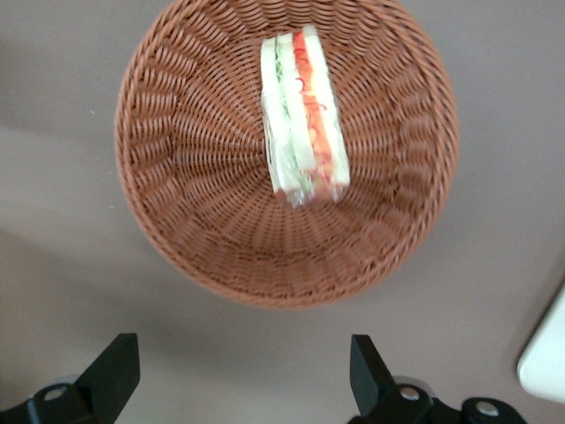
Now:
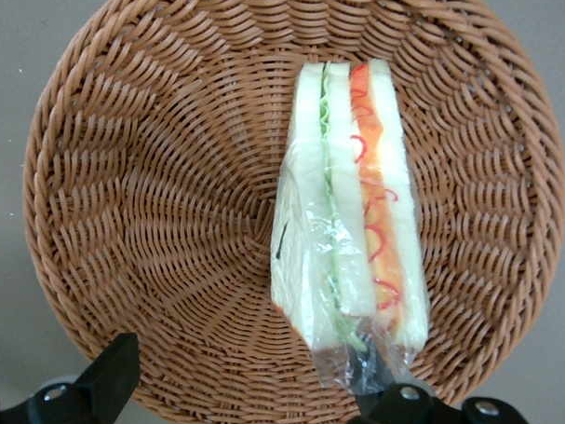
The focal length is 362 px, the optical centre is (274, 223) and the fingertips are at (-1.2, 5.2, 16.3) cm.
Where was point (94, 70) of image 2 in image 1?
[139, 91]
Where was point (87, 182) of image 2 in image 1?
[153, 164]
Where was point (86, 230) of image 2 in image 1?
[161, 195]
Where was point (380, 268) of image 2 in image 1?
[318, 146]
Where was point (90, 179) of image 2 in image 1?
[154, 161]
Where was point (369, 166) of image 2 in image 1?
[307, 93]
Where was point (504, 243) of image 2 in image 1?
[423, 112]
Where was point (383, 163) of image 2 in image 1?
[315, 90]
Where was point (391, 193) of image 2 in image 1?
[322, 106]
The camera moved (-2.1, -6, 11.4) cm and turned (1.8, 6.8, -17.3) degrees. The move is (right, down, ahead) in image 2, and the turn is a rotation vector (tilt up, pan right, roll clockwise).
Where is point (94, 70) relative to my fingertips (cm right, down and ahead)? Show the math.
Match in image 1: (139, 91)
Lens distortion: small
With the camera's turn undone = (139, 91) rotated by (-1.8, -6.8, 17.3) degrees = (137, 56)
Shift in x = 137 - 94 = 43 px
Pixels from centre = 137 - 274 = -137 px
Depth = (focal length * move right - pixels from centre * move ahead) / shift = (362 * (-2.1) - (-137) * 11.4) / 43 = (-760.2 - (-1561.8)) / 43 = 801.6 / 43 = 18.6 cm
Right of the camera = (x - centre x) * depth / focal length = (94 - 274) * 18.6 / 362 = -9.2 cm
Down from the camera = (y - centre y) * depth / focal length = (70 - 223) * 18.6 / 362 = -7.9 cm
From the fingertips = (right, down, depth) - fingertips = (-9.2, -7.9, 18.6) - (-1.2, 5.2, 16.3) = (-8.0, -13.1, 2.3) cm
Between the fingers? no
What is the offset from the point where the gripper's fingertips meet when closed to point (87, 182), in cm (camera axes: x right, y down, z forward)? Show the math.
Match in image 1: (153, 164)
Lens distortion: small
With the camera's turn undone = (153, 164) rotated by (-1.8, -6.8, 17.3) degrees = (127, 132)
Shift in y = 132 - 182 = -50 px
Pixels from centre = 132 - 223 = -91 px
Depth = (focal length * move down - pixels from centre * move ahead) / shift = (362 * (-6) - (-91) * 11.4) / (-50) = (-2172 - (-1037.4)) / (-50) = -1134.6 / (-50) = 22.7 cm
Right of the camera = (x - centre x) * depth / focal length = (87 - 274) * 22.7 / 362 = -11.7 cm
Down from the camera = (y - centre y) * depth / focal length = (182 - 223) * 22.7 / 362 = -2.6 cm
From the fingertips = (right, down, depth) - fingertips = (-11.7, -2.6, 22.7) - (-1.2, 5.2, 16.3) = (-10.5, -7.8, 6.4) cm
Between the fingers? no
